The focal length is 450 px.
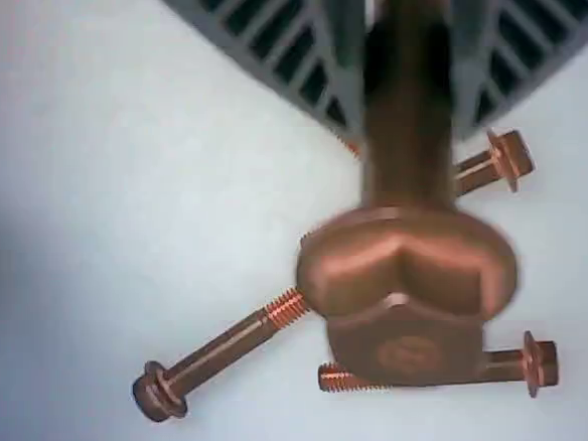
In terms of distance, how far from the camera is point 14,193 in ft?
1.071

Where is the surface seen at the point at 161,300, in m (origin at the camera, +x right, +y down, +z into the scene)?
(-0.090, 0.054, 0.307)

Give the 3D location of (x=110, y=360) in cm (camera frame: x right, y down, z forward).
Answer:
(-12.2, 9.3, 30.1)

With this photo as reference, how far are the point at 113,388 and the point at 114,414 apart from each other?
0.016 metres

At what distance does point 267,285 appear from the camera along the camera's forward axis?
30.5 centimetres

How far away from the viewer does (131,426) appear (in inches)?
11.52

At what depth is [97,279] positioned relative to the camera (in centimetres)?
31.2

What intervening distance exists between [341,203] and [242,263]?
0.260 feet

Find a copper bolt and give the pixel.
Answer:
[407, 284]

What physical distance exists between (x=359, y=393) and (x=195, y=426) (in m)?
0.107

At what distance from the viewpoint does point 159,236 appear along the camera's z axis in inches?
12.42

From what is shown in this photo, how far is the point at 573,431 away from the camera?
27.8cm

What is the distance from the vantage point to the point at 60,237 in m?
0.319

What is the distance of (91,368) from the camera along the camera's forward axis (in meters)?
0.301

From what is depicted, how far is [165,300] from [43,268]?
9.0 centimetres
